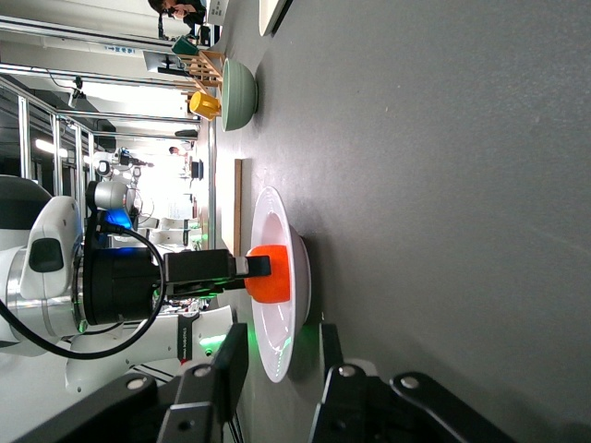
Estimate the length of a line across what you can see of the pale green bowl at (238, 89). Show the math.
Physical span: about 11.3 cm
Opposite edges: (239, 63), (239, 127)
Span in the image = 127 - 63 = 64 px
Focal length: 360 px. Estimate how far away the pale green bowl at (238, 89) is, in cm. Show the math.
Depth = focal length * physical span / span in the image = 360 * 11.3 / 64 = 63.6 cm
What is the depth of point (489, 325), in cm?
15.6
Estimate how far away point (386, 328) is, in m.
0.235
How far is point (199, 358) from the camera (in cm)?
90.4
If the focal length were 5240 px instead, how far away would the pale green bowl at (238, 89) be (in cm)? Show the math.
Depth = focal length * physical span / span in the image = 5240 * 11.3 / 64 = 925.2 cm
